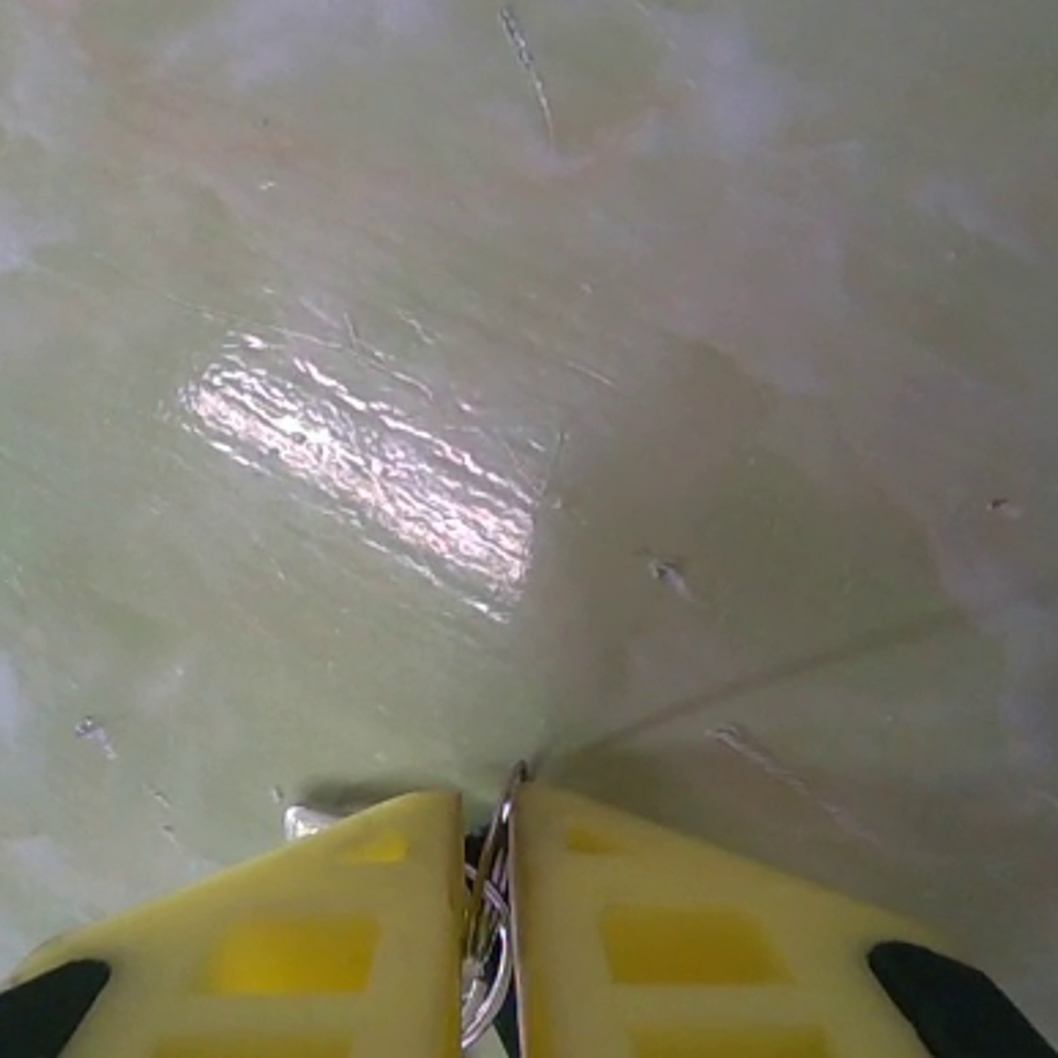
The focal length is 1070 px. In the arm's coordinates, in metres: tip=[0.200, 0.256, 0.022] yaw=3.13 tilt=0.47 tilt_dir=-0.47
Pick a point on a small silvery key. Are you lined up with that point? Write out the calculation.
Small silvery key: at (490, 936)
Going straight down, the gripper lands at: (532, 777)
Gap right in the picture: about 0.001 m
Gap up in the picture: about -0.006 m
Picture right, in the arm's axes = (cos(yaw), sin(yaw)) = (cos(3.13), sin(3.13)) = (-1.000, 0.012)
Picture up, in the arm's axes = (-sin(yaw), cos(yaw)) = (-0.012, -1.000)
Move = gap right * picture right + gap up * picture up = 0.001 * (-1.000, 0.012) + (-0.006) * (-0.012, -1.000) = (-0.001, 0.006) m
Target = tip + move = (0.200, 0.256) + (-0.001, 0.006) = (0.199, 0.262) m
Length of the move = sqrt((-0.001)^2 + 0.006^2) = 0.006 m
Lined up (within 0.02 m)? 0.006 < 0.02, so yes
